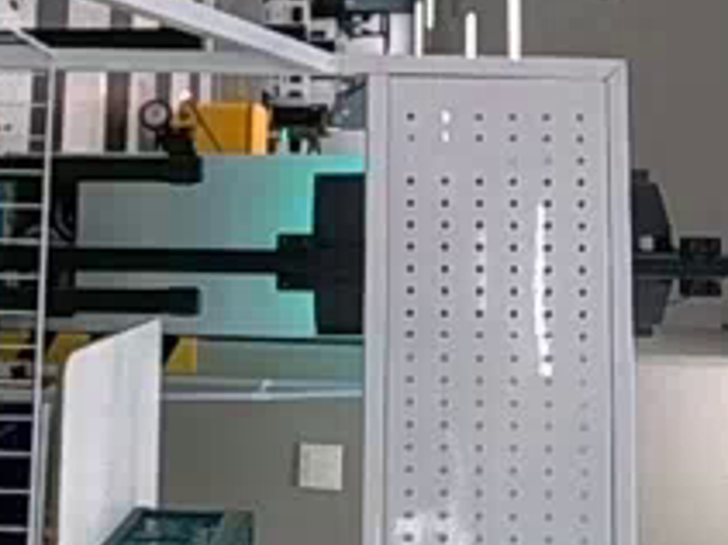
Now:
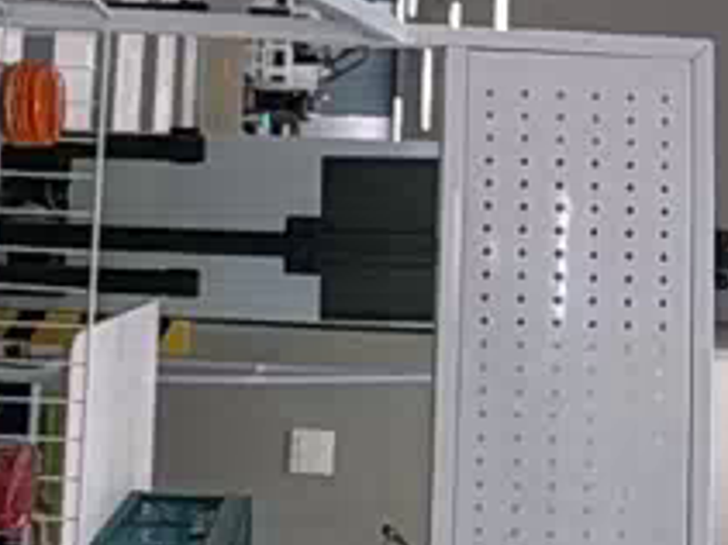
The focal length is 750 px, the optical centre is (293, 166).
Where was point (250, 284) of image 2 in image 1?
[247, 301]
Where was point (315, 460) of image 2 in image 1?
[324, 474]
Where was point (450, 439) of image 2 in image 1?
[377, 449]
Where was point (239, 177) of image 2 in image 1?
[235, 197]
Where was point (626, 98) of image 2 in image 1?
[542, 118]
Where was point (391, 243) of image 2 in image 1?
hidden
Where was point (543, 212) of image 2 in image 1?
[464, 229]
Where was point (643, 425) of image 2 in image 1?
[564, 433]
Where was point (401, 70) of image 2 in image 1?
hidden
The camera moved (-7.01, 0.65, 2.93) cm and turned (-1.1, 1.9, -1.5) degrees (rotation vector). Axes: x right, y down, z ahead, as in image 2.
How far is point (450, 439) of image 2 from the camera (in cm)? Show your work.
Match in image 1: (377, 449)
Lens distortion: small
With the camera's turn undone = (377, 449) rotated by (1.1, -1.9, 1.5) degrees = (344, 434)
Parallax in x = 344 - 450 = -106 px
Pixels from centre = 344 - 293 = 51 px
Depth = (focal length * move right - pixels from centre * move ahead) / parallax = (750 * (-7.01) - 51 * 2.93) / (-106) = (-5257.5 - 149.43) / (-106) = -5406.93 / (-106) = 51.0 cm
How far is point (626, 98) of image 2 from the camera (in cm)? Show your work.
Match in image 1: (542, 118)
Lens distortion: small
With the camera's turn undone = (542, 118) rotated by (1.1, -1.9, 1.5) degrees = (516, 110)
Parallax in x = 516 - 626 = -110 px
Pixels from centre = 516 - 293 = 223 px
Depth = (focal length * move right - pixels from centre * move ahead) / parallax = (750 * (-7.01) - 223 * 2.93) / (-110) = (-5257.5 - 653.39) / (-110) = -5910.89 / (-110) = 53.7 cm
